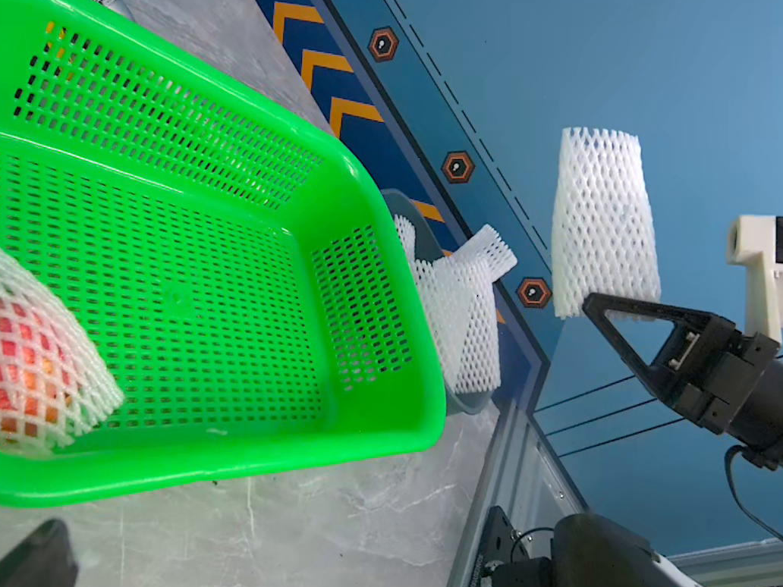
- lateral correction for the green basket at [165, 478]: left
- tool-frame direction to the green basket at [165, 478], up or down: down
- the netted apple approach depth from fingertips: 11.3 centimeters
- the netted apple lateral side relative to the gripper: left
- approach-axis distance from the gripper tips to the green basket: 8.6 centimeters
